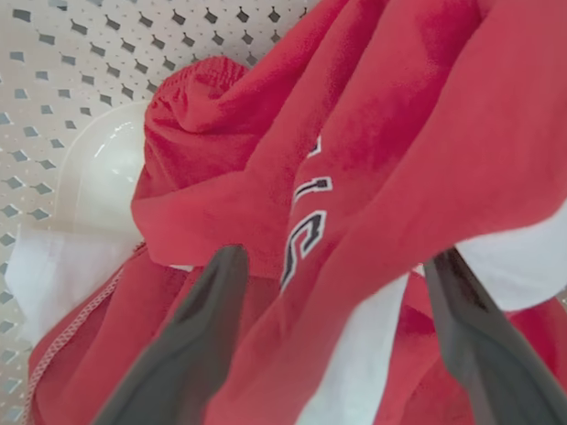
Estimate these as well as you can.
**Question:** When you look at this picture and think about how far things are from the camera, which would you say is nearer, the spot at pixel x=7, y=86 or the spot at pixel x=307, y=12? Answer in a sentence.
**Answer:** The spot at pixel x=307, y=12 is closer.

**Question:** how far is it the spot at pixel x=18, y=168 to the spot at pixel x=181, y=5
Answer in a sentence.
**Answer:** It comes to 4.2 inches.

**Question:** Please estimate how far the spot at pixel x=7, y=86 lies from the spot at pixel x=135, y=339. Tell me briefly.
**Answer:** Estimated: 4.3 inches.

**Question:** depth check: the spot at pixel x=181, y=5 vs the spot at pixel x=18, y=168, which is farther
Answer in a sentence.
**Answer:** My answer is the spot at pixel x=18, y=168.

